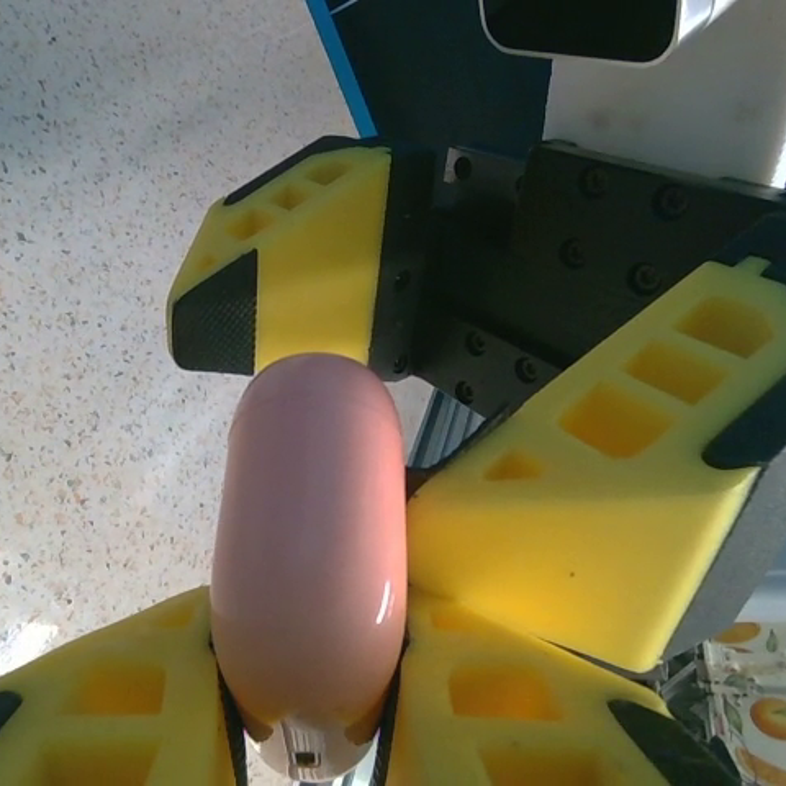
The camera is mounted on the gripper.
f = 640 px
<question>please estimate depth for the smooth outer shell located at column 311, row 572
[centimetres]</question>
<answer>6.0</answer>
<question>Estimate the smooth outer shell located at column 311, row 572's real width, not how big it looks in the image. [centimetres]</question>
<answer>1.9</answer>
<question>What's the overall length of the smooth outer shell located at column 311, row 572? [centimetres]</question>
<answer>4.0</answer>
